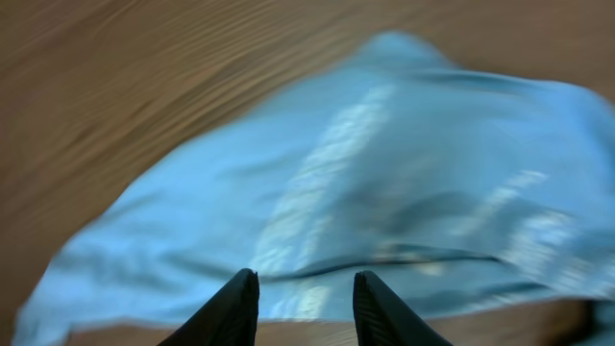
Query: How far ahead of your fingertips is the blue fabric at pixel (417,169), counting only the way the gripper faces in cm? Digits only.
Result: 15.3
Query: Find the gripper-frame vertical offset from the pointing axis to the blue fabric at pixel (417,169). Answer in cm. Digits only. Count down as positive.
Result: 2.9
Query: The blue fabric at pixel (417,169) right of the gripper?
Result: yes
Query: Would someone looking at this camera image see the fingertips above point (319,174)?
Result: no
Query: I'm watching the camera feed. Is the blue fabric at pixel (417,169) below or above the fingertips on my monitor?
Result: above
